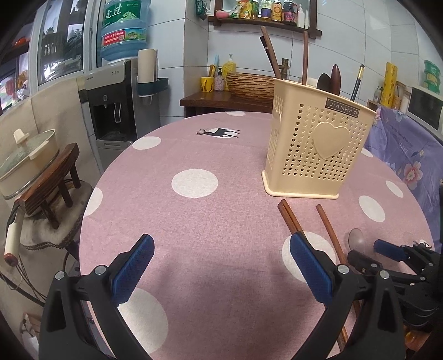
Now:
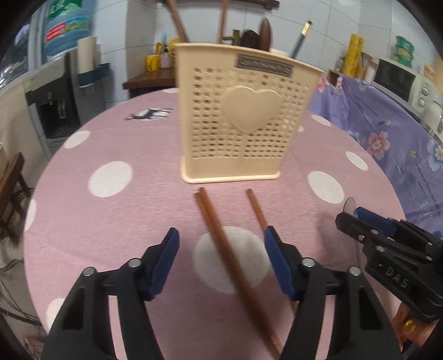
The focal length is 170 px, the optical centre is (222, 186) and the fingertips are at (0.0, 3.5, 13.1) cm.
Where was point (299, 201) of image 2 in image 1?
[353, 218]
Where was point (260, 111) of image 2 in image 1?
[335, 142]
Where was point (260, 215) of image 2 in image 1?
[329, 225]
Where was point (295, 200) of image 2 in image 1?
[350, 217]
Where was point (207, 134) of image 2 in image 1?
[297, 156]
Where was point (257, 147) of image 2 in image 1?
[328, 171]
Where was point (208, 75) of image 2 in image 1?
[307, 110]
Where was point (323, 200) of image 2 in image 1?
[370, 219]
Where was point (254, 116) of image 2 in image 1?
[331, 145]
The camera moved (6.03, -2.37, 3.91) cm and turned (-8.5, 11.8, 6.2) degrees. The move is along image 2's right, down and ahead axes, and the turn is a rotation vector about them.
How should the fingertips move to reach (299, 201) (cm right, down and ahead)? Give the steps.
Same point in image 1: (353, 218)
Lens distortion: too large to triangulate
Depth by eye ≈ 20.4 cm
Right of the camera ≈ 10.1 cm
Down from the camera ≈ 2.0 cm
Offset = (right, down, depth) - fingertips = (10.1, 2.0, 20.4) - (0.0, 3.5, 13.1) = (10.1, -1.5, 7.3) cm
Would closing now pinch that exact spot? no
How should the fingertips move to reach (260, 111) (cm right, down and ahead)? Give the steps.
Same point in image 1: (335, 142)
Lens distortion: too large to triangulate
Depth by eye ≈ 14.6 cm
Right of the camera ≈ 3.6 cm
Down from the camera ≈ -7.0 cm
Offset = (right, down, depth) - fingertips = (3.6, -7.0, 14.6) - (0.0, 3.5, 13.1) = (3.6, -10.5, 1.5) cm
Would closing now pinch that exact spot? no
